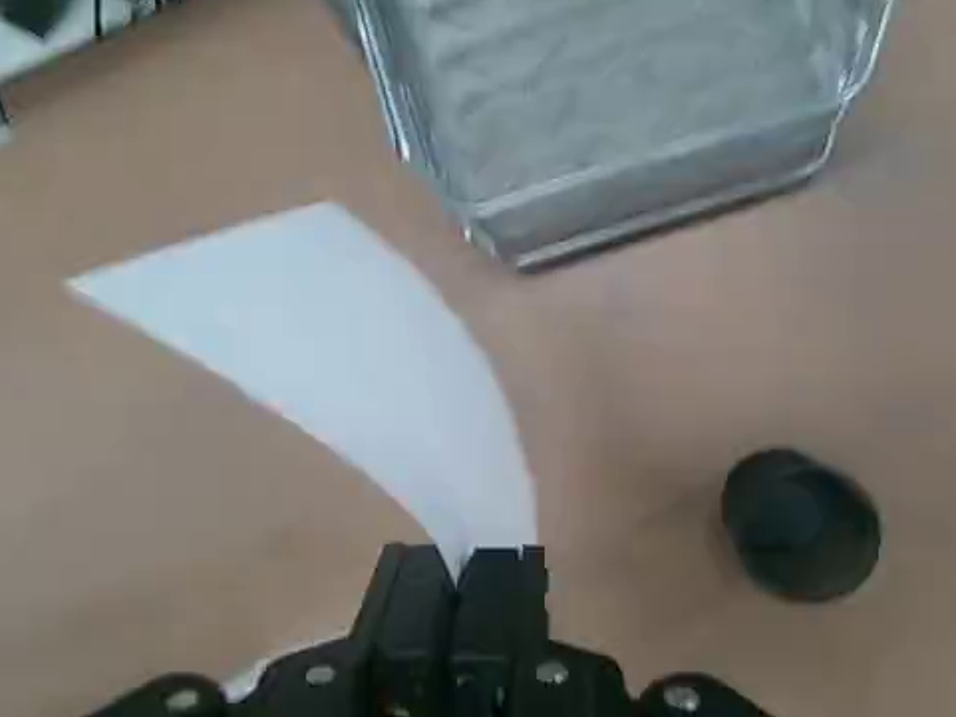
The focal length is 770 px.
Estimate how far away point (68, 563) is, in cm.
67.3
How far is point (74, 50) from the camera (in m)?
0.669
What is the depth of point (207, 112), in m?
0.644
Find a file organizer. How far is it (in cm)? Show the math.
Position in the image: (605, 40)
Endpoints: (368, 65), (875, 65)
Apparent size = 875 − 368 = 507 px
Actual size ≈ 27.4 cm
Distance from the camera = focal length × actual size / apparent size = 770 × 27.4 / 507 = 41.6 cm
